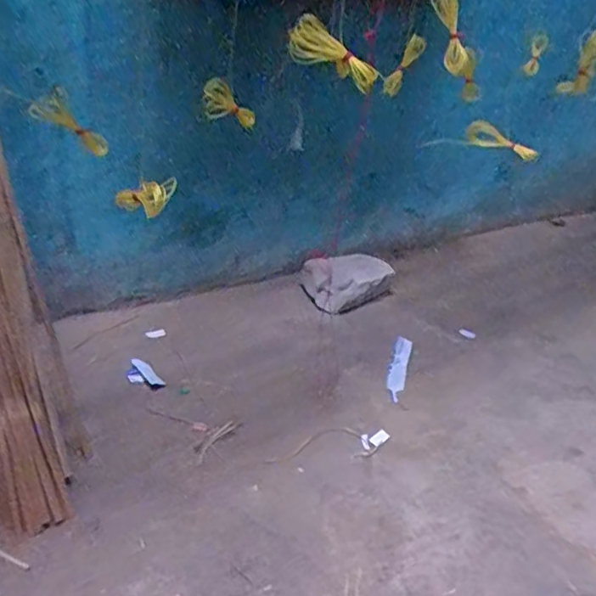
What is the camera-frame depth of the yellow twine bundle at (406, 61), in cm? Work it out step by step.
Opposite edges: (421, 36), (384, 94)
Actual size parallel to the image plane ≈ 10.7 cm
Size in pixels = √((421 − 384)² + (94 − 36)²) = 69 px
Focal length ≈ 590 px
Depth = focal length × actual size ÷ size in pixels = 590 × 10.7 ÷ 69 = 91.5 cm
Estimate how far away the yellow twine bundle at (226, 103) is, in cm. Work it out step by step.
Opposite edges: (208, 80), (251, 129)
Actual size parallel to the image plane ≈ 8.6 cm
Size in pixels = √((251 − 208)² + (129 − 80)²) = 65 px
Depth = focal length × actual size ÷ size in pixels = 590 × 8.6 ÷ 65 = 78.1 cm
